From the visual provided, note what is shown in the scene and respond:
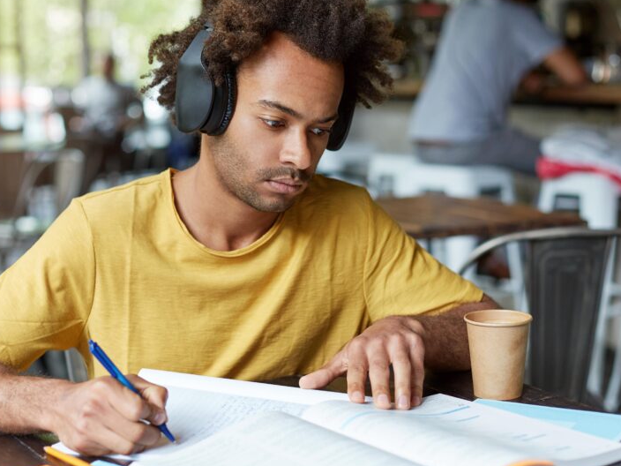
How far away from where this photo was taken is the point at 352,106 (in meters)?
1.63

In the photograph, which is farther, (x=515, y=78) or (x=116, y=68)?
(x=116, y=68)

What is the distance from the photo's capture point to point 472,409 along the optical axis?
120cm

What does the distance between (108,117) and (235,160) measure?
7.15 m

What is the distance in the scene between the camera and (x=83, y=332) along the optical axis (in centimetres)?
149

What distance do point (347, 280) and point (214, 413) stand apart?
484 millimetres

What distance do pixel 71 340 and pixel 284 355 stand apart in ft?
1.04

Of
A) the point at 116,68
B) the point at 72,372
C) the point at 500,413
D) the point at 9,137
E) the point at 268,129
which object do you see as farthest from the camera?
the point at 116,68

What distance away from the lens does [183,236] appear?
1483 mm

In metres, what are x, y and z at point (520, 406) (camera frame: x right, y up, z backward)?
(0.25, -0.21, -1.23)

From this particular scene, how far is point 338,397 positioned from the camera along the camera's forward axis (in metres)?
1.23

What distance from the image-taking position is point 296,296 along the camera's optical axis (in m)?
1.55

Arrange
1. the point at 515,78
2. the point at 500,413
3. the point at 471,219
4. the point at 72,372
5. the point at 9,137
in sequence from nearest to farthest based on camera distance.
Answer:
the point at 500,413 → the point at 72,372 → the point at 471,219 → the point at 515,78 → the point at 9,137

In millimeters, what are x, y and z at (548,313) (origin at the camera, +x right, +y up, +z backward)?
(497, -169, -2150)

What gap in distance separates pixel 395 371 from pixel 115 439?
356 mm

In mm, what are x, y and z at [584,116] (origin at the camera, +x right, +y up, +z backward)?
(1178, 503, -4412)

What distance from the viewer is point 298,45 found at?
4.81ft

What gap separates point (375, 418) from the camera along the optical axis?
1.10 metres

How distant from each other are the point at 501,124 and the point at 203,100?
2925mm

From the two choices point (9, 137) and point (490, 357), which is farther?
point (9, 137)

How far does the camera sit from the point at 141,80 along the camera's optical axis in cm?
170

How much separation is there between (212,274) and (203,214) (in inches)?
3.8

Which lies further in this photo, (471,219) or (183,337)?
(471,219)
